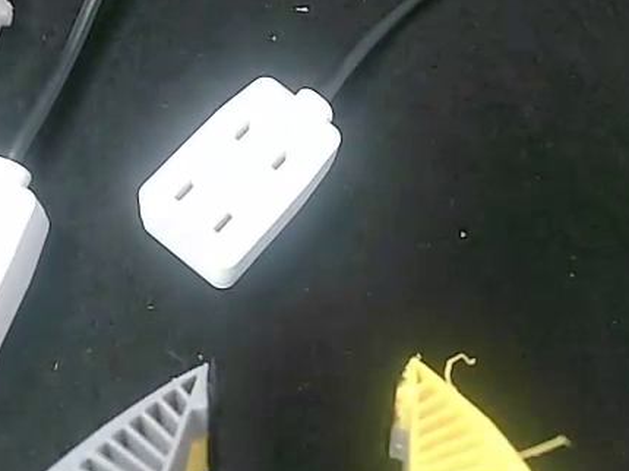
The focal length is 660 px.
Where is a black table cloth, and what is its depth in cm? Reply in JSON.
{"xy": [590, 168], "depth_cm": 19.3}
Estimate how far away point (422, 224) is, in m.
0.184
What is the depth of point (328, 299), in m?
0.175
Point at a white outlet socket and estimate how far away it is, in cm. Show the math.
Location: (240, 174)
Edge pixels: (172, 252), (314, 91)
Size in the image = sqrt((314 - 172)**2 + (252 - 91)**2) = 215 px
True size ~ 5.6 cm
Distance from the camera = focal length * true size / size in the image = 660 * 5.6 / 215 = 17.2 cm
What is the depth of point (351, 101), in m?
0.193
